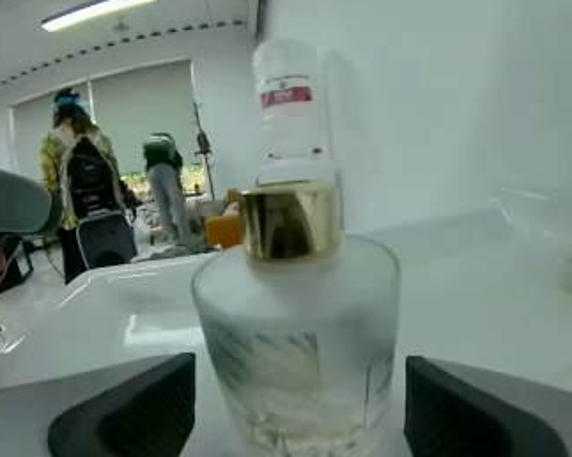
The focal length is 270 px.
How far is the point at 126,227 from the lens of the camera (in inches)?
51.39

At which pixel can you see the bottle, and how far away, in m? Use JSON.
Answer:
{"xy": [294, 362], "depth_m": 0.071}

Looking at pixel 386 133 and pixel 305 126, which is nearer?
pixel 386 133

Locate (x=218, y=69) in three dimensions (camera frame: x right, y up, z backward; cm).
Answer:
(-101.9, 238.8, -362.9)

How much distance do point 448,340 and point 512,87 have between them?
35.0 centimetres

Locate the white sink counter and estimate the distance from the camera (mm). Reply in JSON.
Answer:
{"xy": [519, 309], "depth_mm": 155}

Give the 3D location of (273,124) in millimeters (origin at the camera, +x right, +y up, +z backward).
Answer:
(-51, 422, -1046)

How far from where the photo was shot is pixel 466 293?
19.0 centimetres

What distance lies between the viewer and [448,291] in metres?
0.198

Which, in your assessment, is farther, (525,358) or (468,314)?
(468,314)

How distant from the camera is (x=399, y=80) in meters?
0.540

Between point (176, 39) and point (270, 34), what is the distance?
5.905ft

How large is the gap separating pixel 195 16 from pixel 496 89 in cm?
427.9

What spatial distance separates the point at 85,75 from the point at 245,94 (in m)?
2.576

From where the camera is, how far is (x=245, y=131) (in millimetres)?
3875

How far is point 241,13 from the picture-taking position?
3.236 metres

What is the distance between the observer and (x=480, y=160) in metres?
0.357

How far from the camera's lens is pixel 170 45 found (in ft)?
11.211

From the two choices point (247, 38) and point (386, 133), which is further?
point (247, 38)
